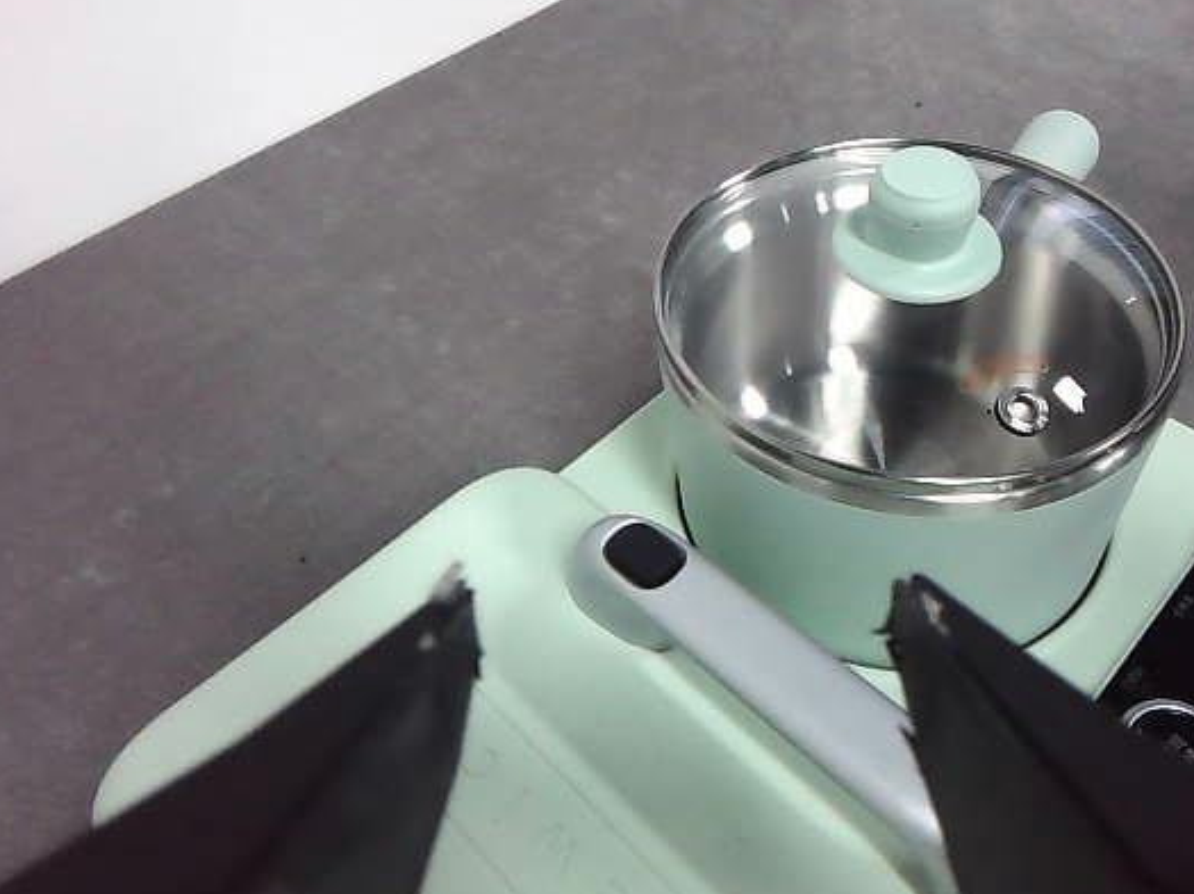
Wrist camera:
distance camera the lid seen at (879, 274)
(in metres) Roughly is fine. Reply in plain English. The estimated depth of the lid seen at (879, 274) from the camera is 0.30 metres.
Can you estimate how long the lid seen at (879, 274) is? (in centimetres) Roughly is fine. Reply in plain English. The longest measurement of the lid seen at (879, 274) is around 15 centimetres.
